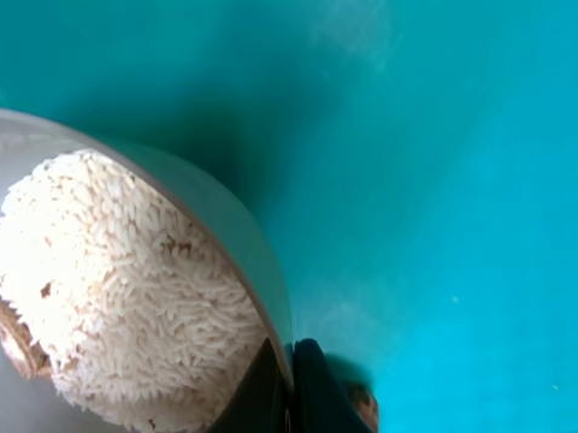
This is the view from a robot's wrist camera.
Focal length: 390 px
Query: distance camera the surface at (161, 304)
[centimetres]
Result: approx. 12.2 centimetres
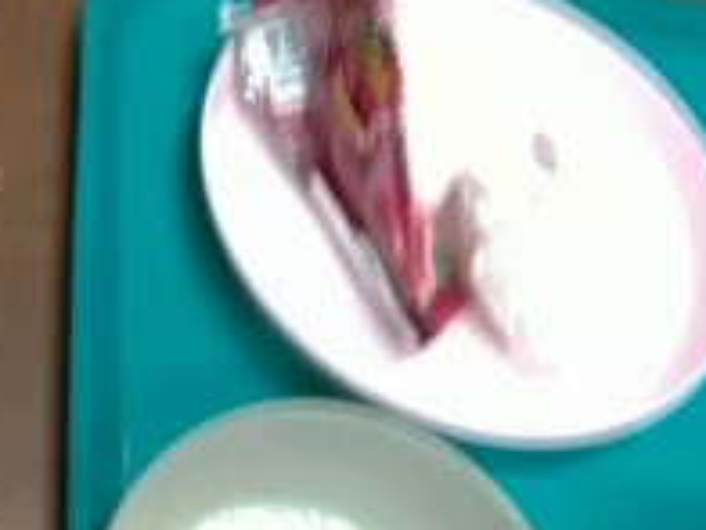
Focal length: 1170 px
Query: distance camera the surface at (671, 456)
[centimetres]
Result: approx. 39.4 centimetres
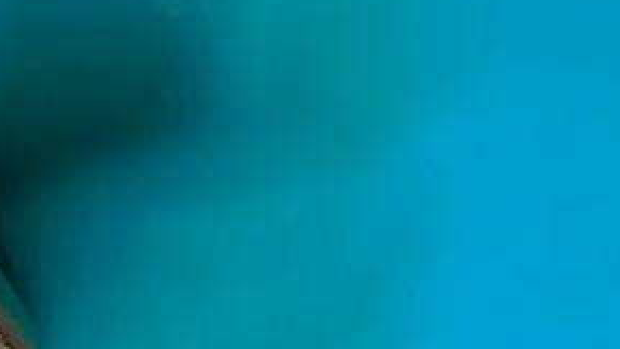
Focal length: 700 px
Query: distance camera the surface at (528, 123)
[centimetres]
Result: approx. 15.7 centimetres
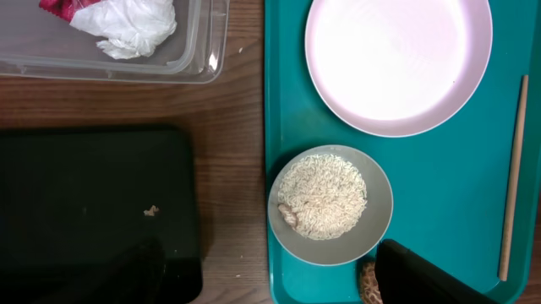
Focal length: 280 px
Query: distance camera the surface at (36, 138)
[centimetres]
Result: approx. 28.2 centimetres
